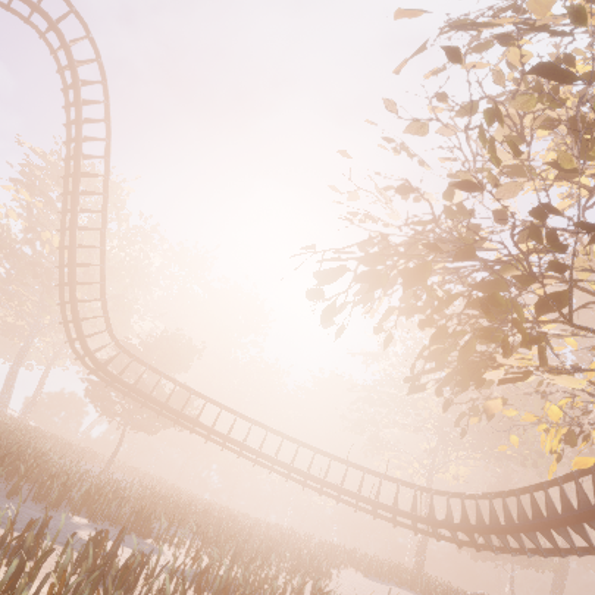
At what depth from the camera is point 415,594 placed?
100 ft

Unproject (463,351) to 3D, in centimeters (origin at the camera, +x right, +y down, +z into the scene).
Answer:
(328, 109, 921)

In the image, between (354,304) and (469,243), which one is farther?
(354,304)

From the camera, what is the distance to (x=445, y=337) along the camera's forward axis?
7931 millimetres

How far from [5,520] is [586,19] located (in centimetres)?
1627

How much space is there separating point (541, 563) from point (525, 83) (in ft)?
164

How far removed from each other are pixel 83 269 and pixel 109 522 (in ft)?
86.6

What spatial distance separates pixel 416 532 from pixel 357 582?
9.32 metres

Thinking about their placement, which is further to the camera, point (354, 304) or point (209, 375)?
point (209, 375)

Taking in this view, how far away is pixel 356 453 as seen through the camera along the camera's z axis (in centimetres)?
7473

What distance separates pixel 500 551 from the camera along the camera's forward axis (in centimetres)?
1835

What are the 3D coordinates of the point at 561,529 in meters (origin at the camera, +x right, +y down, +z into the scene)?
(8.34, 7.35, 14.44)

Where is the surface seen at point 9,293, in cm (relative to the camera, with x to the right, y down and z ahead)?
(-2644, -29, 4353)

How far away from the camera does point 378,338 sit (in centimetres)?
4336

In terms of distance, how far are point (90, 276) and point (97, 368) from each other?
1870cm

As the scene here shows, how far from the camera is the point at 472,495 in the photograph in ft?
64.3

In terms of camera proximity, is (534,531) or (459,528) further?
(459,528)

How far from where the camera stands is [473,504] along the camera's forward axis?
47176 millimetres

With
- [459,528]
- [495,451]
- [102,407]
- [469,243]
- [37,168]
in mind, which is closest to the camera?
[469,243]

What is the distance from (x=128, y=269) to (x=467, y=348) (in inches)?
1611

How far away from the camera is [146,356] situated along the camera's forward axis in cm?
3463

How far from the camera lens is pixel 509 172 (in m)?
10.1

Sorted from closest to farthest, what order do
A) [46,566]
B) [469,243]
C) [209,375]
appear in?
[469,243]
[46,566]
[209,375]
